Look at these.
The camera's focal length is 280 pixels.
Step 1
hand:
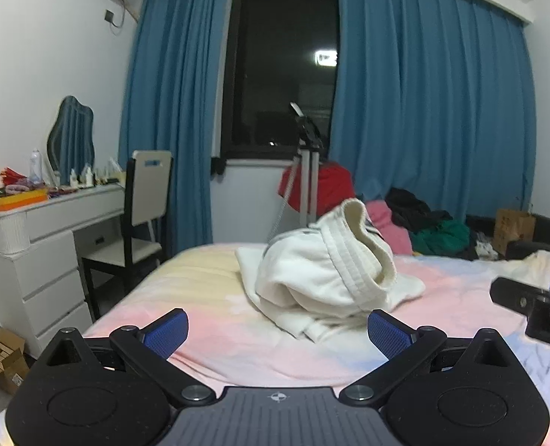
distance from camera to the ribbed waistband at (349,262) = 0.47 m
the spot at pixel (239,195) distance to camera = 2.03 m
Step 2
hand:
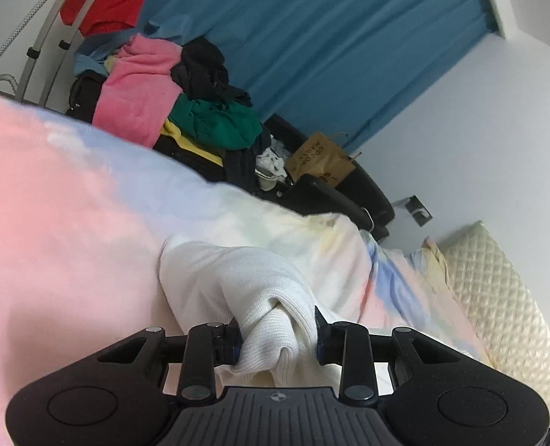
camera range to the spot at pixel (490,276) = 1.01 m
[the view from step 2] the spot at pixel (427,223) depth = 1.42 m
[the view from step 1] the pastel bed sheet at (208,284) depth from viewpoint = 0.59 m
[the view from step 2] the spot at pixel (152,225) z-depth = 0.31 m
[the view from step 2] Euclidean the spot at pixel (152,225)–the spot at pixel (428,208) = 1.51 m
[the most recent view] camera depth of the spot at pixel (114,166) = 0.32 m
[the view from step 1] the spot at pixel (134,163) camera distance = 1.20 m
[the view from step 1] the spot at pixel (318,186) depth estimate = 1.56 m
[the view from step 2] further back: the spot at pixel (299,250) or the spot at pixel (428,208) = the spot at pixel (428,208)
